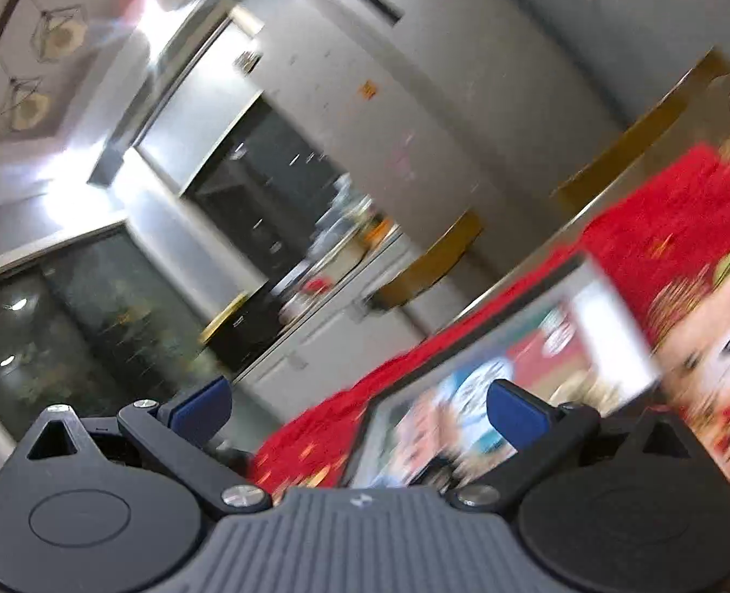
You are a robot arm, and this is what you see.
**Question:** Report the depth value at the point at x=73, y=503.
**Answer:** Close to 0.044m.

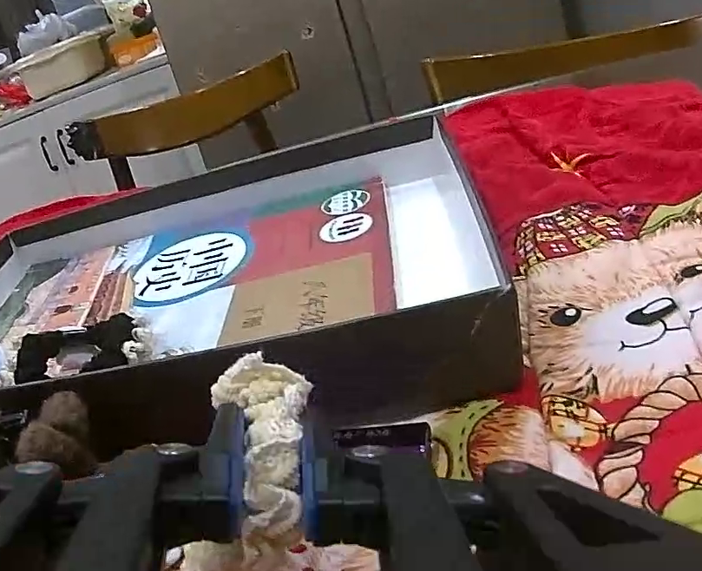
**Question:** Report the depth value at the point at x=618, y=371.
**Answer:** Close to 0.218m.

